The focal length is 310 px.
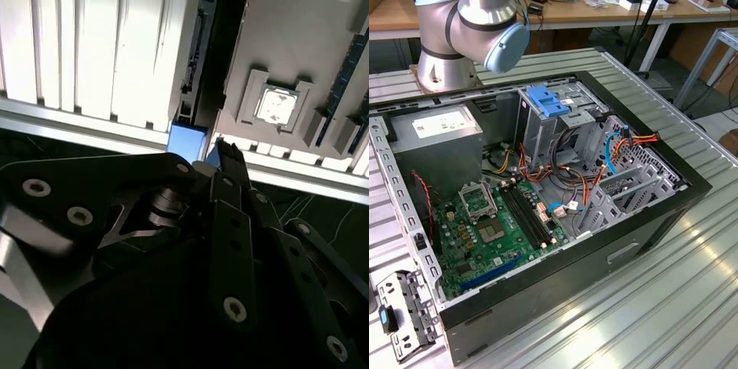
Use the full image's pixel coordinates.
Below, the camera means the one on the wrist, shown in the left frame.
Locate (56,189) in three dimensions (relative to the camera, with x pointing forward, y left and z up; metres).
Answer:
(0.078, 0.032, -0.001)

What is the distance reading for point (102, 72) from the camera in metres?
0.32

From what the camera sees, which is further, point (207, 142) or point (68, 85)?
point (68, 85)

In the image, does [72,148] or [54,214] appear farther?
[72,148]

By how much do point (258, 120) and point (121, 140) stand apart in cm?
15.6

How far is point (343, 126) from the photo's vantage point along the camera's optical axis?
0.31 meters

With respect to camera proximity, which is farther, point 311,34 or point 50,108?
point 50,108

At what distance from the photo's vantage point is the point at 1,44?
30.9 centimetres

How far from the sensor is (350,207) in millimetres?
1388

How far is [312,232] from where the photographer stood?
0.390 feet

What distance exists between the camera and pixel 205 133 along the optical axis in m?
0.17

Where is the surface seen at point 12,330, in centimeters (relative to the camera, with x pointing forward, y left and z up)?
(147.7, 81.3, -69.5)

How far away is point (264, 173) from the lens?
35.9cm

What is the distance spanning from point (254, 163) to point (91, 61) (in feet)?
0.68

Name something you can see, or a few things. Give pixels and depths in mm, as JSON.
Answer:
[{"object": "disk", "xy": [187, 143], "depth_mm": 175}, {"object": "grey tray", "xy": [302, 38], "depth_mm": 276}, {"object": "square silver processor chip", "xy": [273, 105], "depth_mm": 298}]

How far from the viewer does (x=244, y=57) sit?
0.29 m

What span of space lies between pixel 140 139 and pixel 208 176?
0.23 m

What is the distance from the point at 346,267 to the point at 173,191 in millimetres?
68
